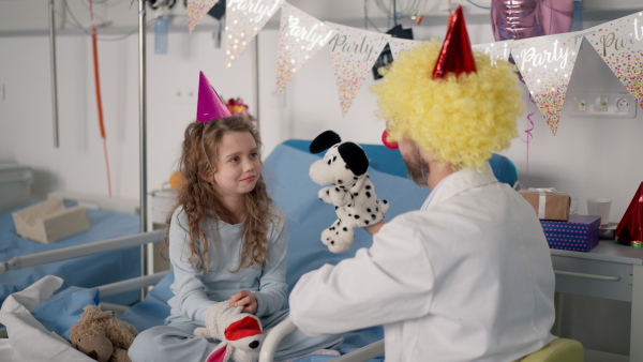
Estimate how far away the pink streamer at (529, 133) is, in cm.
239.8
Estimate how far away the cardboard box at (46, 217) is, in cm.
310.2
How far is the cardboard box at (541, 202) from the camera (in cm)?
200.4
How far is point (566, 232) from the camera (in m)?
1.953
